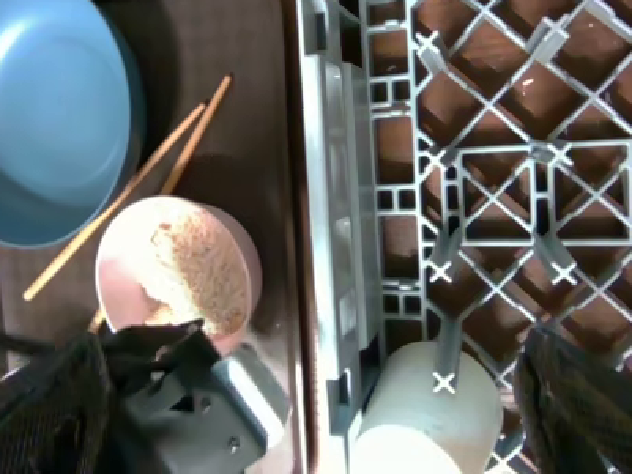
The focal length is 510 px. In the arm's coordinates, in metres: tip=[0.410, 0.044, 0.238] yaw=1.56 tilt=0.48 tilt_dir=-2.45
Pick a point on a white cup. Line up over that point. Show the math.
White cup: pixel (427, 432)
Where the gripper would land: (425, 221)
Gap right in the picture ≈ 0.011 m
Gap up in the picture ≈ -0.088 m
Picture right, in the arm's axes = (cos(yaw), sin(yaw)) = (cos(1.56), sin(1.56)) = (0.011, 1.000)
Picture up, in the arm's axes = (-sin(yaw), cos(yaw)) = (-1.000, 0.011)
Move = gap right · picture right + gap up · picture up = 0.011 · (0.011, 1.000) + (-0.088) · (-1.000, 0.011) = (0.088, 0.010) m
New position = tip + move = (0.410, 0.044) + (0.088, 0.010) = (0.498, 0.054) m
Length of the move = √(0.088² + 0.010²) = 0.089 m
Lined up before the move (within 0.02 m)? 0.089 ≥ 0.02, so no
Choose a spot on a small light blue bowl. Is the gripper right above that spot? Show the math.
Small light blue bowl: pixel (32, 109)
Where the gripper would land: (425, 221)
Gap right in the picture ≈ -0.318 m
Gap up in the picture ≈ 0.077 m
Picture right, in the arm's axes = (cos(yaw), sin(yaw)) = (cos(1.56), sin(1.56)) = (0.011, 1.000)
Picture up, in the arm's axes = (-sin(yaw), cos(yaw)) = (-1.000, 0.011)
Move = gap right · picture right + gap up · picture up = -0.318 · (0.011, 1.000) + 0.077 · (-1.000, 0.011) = (-0.080, -0.317) m
New position = tip + move = (0.410, 0.044) + (-0.080, -0.317) = (0.330, -0.273) m
Length of the move = √((-0.080)² + (-0.317)²) = 0.327 m
Lined up (within 0.02 m)? 0.327 ≥ 0.02, so no
